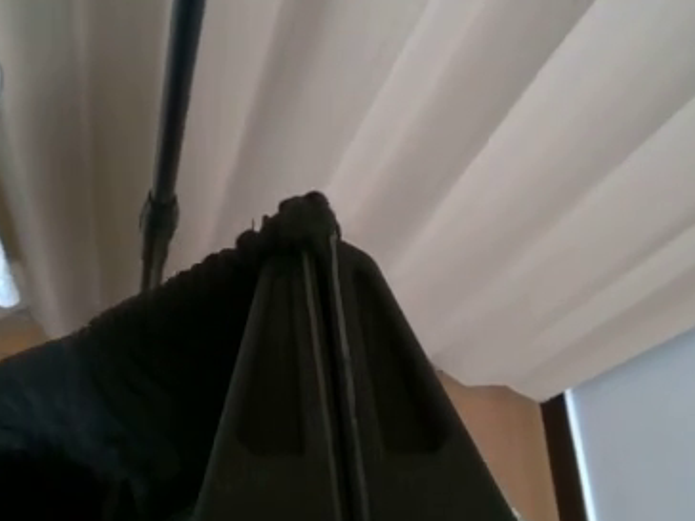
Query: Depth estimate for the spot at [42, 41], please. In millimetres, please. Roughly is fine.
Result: 644 mm.
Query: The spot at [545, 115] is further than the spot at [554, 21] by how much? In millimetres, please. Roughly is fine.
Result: 99 mm.
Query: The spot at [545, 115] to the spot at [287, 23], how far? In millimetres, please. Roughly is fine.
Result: 298 mm.
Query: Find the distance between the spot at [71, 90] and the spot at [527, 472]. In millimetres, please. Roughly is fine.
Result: 1256 mm.
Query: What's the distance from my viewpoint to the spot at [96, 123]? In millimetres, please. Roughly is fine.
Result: 797 mm.
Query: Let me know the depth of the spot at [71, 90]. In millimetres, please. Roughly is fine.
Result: 743 mm.
